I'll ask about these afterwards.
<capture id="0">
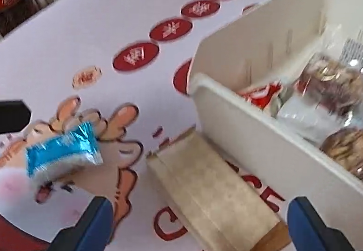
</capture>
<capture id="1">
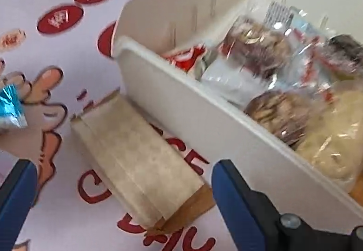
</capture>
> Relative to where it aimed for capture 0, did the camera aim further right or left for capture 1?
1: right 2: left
1
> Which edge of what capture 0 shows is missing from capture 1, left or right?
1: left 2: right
1
